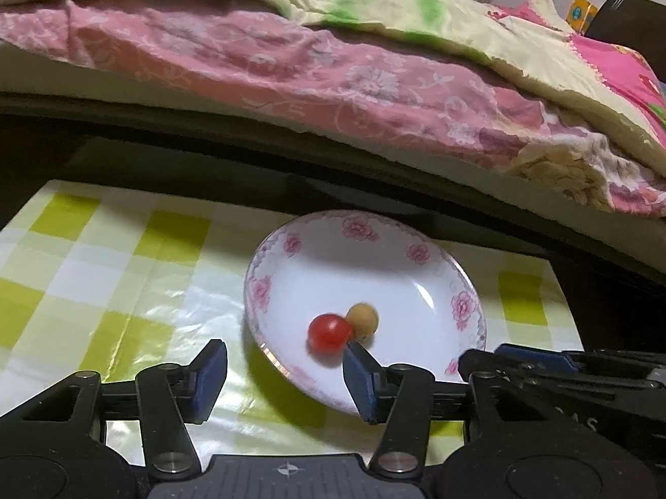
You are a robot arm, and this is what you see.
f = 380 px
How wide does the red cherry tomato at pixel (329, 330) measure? 1.2 inches
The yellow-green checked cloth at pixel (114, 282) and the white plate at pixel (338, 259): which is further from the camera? the white plate
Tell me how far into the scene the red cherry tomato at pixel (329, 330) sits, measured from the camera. 9.7 inches
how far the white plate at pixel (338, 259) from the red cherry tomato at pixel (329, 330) 3.4 inches
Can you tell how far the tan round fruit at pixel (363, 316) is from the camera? 10.2 inches
